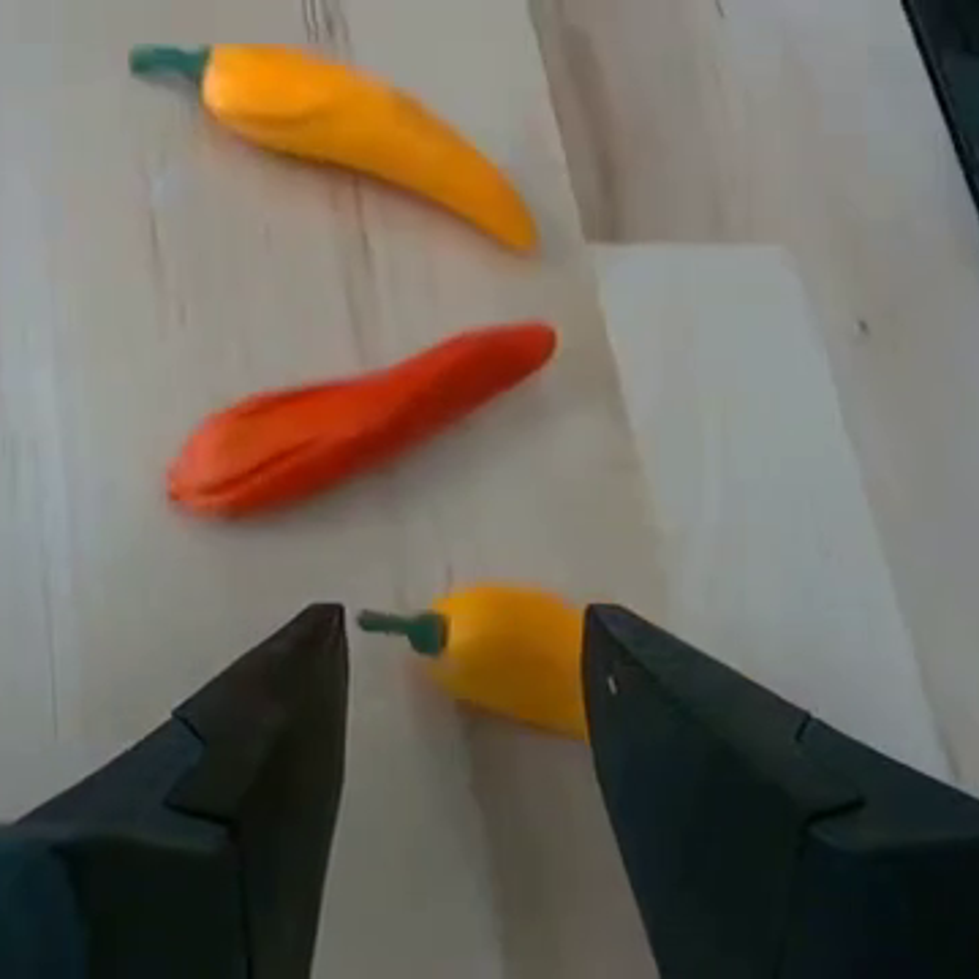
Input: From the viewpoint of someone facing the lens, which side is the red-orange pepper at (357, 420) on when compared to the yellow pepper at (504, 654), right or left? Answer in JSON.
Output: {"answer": "right"}
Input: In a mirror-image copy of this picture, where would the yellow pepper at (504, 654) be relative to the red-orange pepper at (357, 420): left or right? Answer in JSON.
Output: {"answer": "left"}
